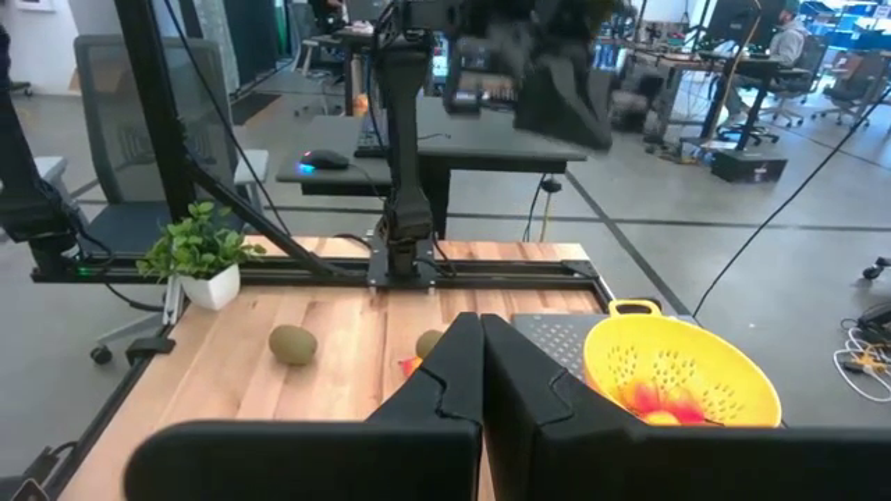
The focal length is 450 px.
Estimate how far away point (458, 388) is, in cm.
6.9
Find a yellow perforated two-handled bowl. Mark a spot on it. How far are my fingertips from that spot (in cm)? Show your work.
Where the fingertips would meet: at (485, 329), depth ~ 10.9 cm
Yellow perforated two-handled bowl: at (648, 348), depth ~ 45.0 cm
Ahead = object depth - fingertip depth = 45.0 - 10.9 = 34.1 cm
Right of the fingertips ~ 19.6 cm
Down from the fingertips ~ 7.8 cm
Straight-line distance = sqrt(ahead**2 + right**2 + down**2) = sqrt(34.1**2 + 19.6**2 + 7.8**2) = 40.1 cm
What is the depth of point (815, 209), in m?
3.60
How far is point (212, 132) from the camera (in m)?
1.63
